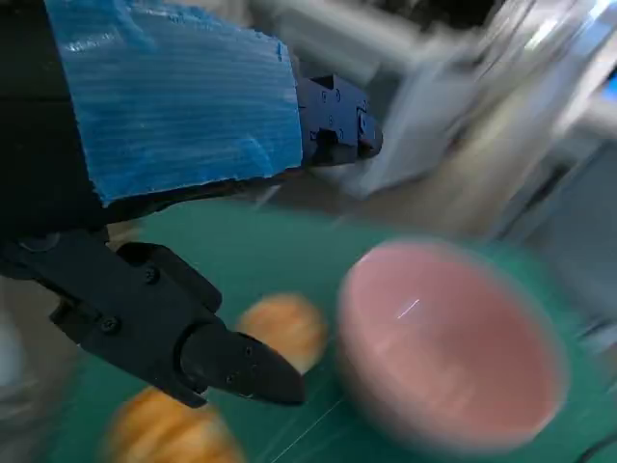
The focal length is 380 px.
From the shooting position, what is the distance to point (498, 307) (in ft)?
1.23

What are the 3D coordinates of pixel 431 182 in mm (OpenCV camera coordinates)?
(668, -275, 2031)

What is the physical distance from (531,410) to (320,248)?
0.29 meters

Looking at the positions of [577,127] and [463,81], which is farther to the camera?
[463,81]

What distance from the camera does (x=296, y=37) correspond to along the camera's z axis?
4.647 feet

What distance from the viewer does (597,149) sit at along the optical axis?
0.87 metres

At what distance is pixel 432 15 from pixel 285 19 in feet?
2.03

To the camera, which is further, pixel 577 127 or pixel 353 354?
pixel 577 127

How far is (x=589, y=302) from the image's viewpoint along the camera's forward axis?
3.382ft

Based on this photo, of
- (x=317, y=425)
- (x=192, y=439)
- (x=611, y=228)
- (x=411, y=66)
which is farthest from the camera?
(x=411, y=66)

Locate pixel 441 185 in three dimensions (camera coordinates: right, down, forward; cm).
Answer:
(72.3, -26.1, 204.1)

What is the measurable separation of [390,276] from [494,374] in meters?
0.13

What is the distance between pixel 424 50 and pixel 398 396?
128.5 cm

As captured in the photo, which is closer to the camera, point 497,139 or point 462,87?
point 462,87

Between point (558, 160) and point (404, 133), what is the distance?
2.133 feet

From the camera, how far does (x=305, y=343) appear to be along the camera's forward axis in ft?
1.09

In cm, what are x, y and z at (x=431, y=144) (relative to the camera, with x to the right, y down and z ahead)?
(61.1, -44.2, 185.7)

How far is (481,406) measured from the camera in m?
0.34

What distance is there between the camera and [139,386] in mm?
309

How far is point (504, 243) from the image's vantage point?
1152mm

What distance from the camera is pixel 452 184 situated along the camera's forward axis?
2082 millimetres

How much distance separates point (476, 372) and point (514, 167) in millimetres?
2476

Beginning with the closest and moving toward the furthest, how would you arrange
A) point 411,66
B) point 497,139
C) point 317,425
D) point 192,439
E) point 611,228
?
point 192,439
point 317,425
point 611,228
point 411,66
point 497,139
